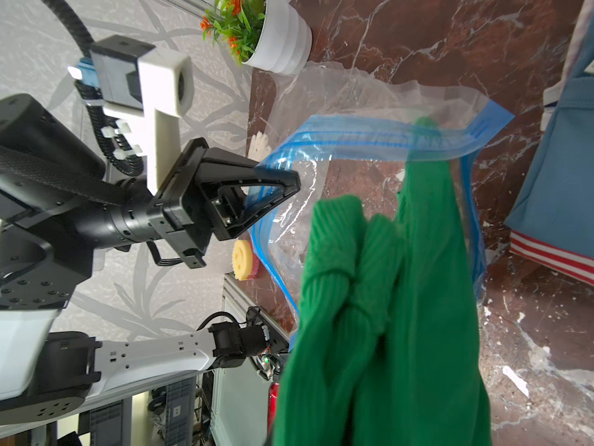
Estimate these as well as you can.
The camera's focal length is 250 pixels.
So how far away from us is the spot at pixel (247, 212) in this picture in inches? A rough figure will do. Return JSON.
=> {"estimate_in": 9}
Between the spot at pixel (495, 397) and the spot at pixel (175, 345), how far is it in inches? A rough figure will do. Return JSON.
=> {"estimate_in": 20}
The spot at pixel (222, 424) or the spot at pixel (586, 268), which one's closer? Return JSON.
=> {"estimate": "spot at pixel (586, 268)"}
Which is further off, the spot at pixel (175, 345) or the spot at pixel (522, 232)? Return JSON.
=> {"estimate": "spot at pixel (175, 345)"}
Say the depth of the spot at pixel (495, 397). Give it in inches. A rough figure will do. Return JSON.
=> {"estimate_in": 10}
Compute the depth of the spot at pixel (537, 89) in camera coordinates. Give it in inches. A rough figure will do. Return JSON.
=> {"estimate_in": 9}
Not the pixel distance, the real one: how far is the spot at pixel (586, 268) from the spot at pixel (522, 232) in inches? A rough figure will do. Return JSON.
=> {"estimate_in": 2}
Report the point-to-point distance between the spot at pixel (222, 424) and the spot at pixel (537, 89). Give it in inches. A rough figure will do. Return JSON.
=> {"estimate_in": 44}
